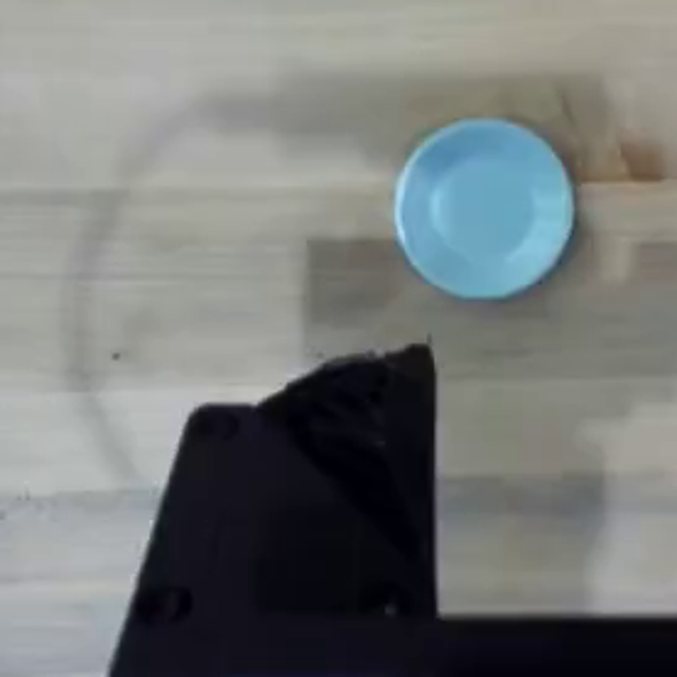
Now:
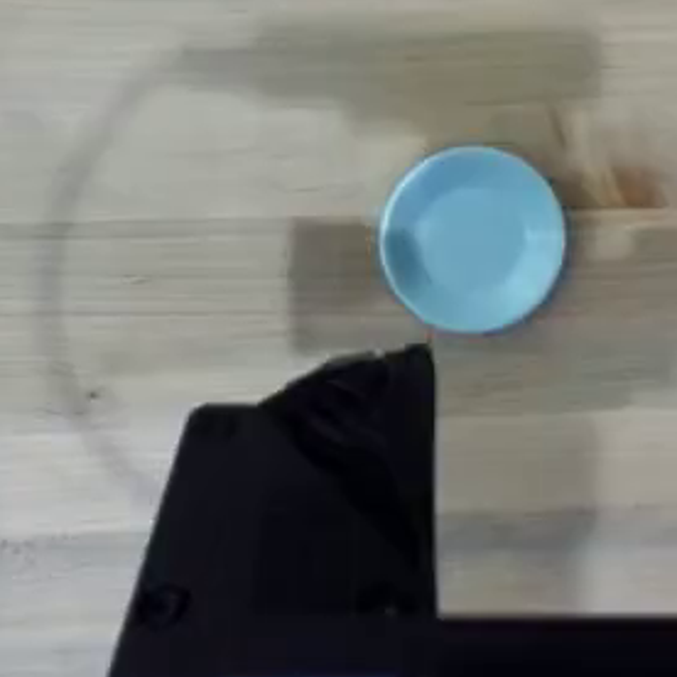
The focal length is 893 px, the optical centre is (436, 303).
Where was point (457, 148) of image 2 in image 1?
[468, 120]
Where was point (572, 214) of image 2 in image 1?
[580, 185]
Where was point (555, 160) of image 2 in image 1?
[563, 133]
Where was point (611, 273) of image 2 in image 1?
[619, 243]
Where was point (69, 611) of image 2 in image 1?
[90, 569]
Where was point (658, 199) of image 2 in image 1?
[663, 173]
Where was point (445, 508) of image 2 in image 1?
[455, 473]
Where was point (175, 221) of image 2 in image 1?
[199, 190]
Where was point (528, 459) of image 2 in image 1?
[536, 426]
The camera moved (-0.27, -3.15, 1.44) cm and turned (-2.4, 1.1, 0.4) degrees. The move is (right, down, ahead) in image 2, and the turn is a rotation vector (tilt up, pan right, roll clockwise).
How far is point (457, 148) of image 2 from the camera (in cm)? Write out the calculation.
Same point in image 1: (468, 120)
Lens distortion: small
Without the rotation = (468, 120) rotated by (2.4, -1.1, -0.4) degrees = (450, 81)
Shift in y = 81 - 148 = -67 px
Pixels from centre = 81 - 303 = -222 px
Depth = (focal length × move down - pixels from centre × move ahead) / shift = (893 × (-3.15) - (-222) × 1.44) / (-67) = (-2812.95 - (-319.68)) / (-67) = -2493.27 / (-67) = 37.2 cm
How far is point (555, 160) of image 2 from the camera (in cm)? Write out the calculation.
Same point in image 1: (563, 133)
Lens distortion: small
Without the rotation = (563, 133) rotated by (2.4, -1.1, -0.4) degrees = (545, 94)
Shift in y = 94 - 160 = -66 px
Pixels from centre = 94 - 303 = -209 px
Depth = (focal length × move down - pixels from centre × move ahead) / shift = (893 × (-3.15) - (-209) × 1.44) / (-66) = (-2812.95 - (-300.96)) / (-66) = -2511.99 / (-66) = 38.1 cm
